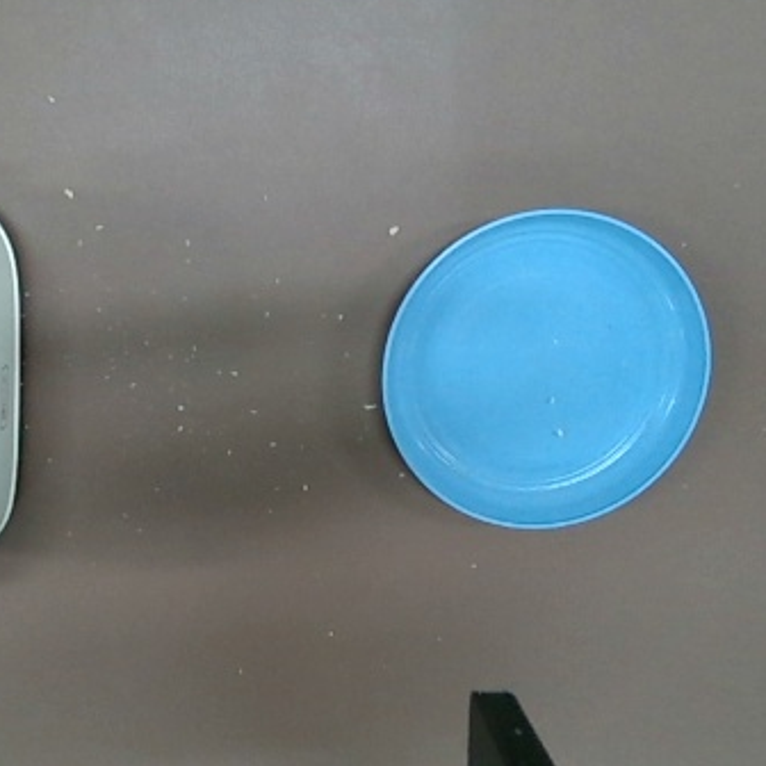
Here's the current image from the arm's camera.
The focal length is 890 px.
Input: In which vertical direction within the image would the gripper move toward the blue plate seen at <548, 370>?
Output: up
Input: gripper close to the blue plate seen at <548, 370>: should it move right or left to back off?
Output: left
